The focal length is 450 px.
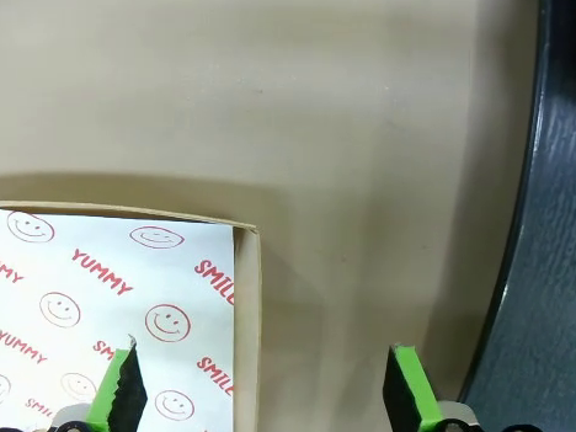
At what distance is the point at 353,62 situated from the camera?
13.0 cm

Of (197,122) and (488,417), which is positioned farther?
(488,417)

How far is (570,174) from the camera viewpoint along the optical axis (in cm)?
13.7

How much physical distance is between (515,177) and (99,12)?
0.491 ft

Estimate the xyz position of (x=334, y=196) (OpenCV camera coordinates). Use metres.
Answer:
(0.015, -0.006, 0.145)

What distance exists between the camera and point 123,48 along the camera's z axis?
131mm

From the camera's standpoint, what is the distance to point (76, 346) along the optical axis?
0.549 feet

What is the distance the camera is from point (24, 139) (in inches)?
5.54

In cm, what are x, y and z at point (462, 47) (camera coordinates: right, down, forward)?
(5.5, -5.3, 12.6)

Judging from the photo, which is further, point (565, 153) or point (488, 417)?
point (488, 417)

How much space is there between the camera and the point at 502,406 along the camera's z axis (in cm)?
17.0

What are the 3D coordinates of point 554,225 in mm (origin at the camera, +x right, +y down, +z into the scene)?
(97, 3, 143)

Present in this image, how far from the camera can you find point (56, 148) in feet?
0.47

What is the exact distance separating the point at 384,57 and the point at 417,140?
2.8 cm

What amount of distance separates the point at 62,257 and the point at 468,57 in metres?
0.15

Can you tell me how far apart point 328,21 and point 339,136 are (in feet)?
0.12

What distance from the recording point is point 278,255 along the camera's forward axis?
0.15m

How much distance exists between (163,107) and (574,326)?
0.18 m

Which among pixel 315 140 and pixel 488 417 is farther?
pixel 488 417

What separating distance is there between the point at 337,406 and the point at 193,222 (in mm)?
99

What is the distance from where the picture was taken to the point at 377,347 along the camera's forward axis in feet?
0.54
